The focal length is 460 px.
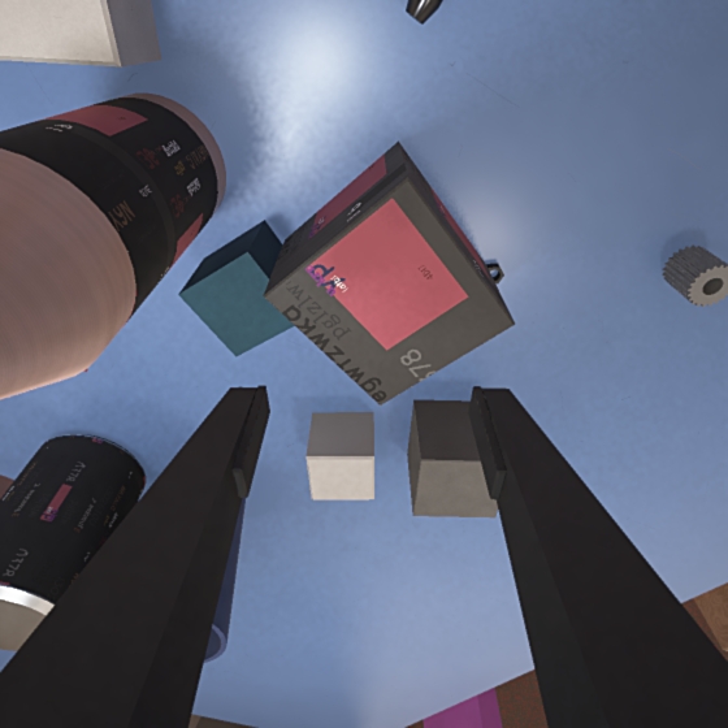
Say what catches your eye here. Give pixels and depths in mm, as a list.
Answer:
- can (59, 524): 260 mm
- bottle (94, 226): 113 mm
- gear (694, 273): 218 mm
- block (238, 290): 202 mm
- nut (499, 272): 234 mm
- box (388, 281): 176 mm

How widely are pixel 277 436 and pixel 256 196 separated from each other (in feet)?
0.529

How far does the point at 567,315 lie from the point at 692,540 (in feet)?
0.893

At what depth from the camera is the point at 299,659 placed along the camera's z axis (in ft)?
1.751

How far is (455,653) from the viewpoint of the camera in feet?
1.707

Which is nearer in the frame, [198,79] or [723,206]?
[198,79]

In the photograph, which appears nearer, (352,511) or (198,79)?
(198,79)

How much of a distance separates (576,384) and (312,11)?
0.239 metres

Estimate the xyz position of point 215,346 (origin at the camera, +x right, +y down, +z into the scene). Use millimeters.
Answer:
(-88, -10, 269)

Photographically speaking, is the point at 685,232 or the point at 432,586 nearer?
the point at 685,232

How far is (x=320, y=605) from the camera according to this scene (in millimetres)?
455

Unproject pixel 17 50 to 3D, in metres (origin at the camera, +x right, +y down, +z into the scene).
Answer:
(-0.114, -0.103, 0.150)

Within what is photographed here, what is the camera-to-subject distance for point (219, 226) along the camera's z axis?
0.741 ft

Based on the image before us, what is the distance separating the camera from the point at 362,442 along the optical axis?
276mm

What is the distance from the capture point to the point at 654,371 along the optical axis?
0.278 metres

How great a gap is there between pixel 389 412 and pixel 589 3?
0.222 m

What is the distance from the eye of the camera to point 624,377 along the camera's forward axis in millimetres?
281

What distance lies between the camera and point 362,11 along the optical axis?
0.574ft
